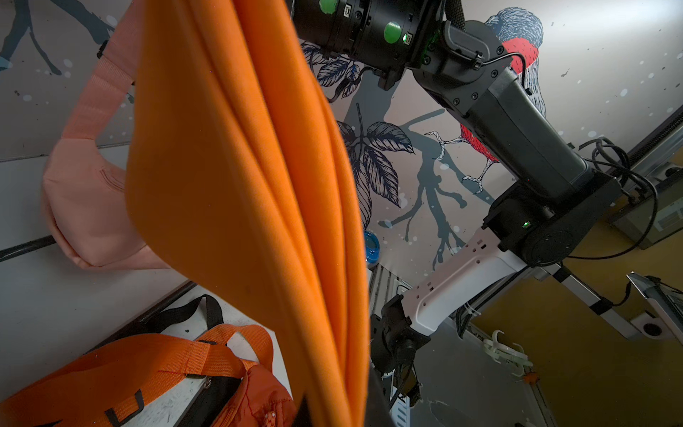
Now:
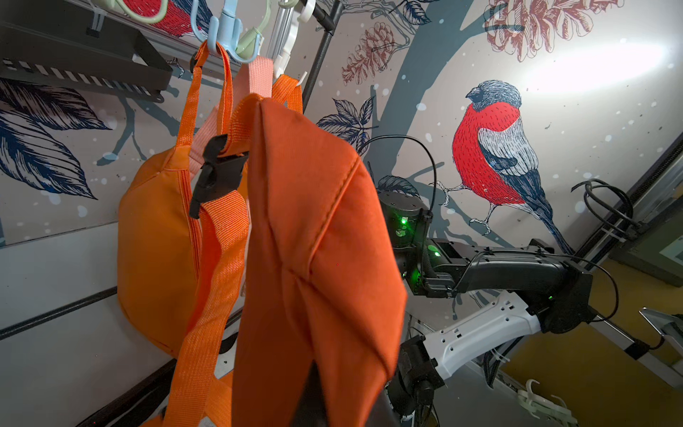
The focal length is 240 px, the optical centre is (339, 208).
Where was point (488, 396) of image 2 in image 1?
[458, 345]
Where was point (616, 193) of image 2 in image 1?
[618, 153]
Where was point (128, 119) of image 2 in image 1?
[17, 3]
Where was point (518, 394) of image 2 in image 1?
[484, 343]
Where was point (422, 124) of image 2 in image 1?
hidden
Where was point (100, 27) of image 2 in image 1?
out of view
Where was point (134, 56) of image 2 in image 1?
out of view
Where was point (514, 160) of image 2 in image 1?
hidden
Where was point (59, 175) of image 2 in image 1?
out of view
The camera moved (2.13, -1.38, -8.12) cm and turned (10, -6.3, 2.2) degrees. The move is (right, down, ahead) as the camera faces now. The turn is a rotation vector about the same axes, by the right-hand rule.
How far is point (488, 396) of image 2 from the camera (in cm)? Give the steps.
In image 1: (458, 345)
Lens distortion: small, but non-square pixels can throw off triangulation
Depth by eye ~ 64.1 cm
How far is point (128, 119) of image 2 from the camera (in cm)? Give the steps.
In image 1: (17, 3)
Lens distortion: small, but non-square pixels can throw off triangulation
Depth by eye ~ 55.2 cm
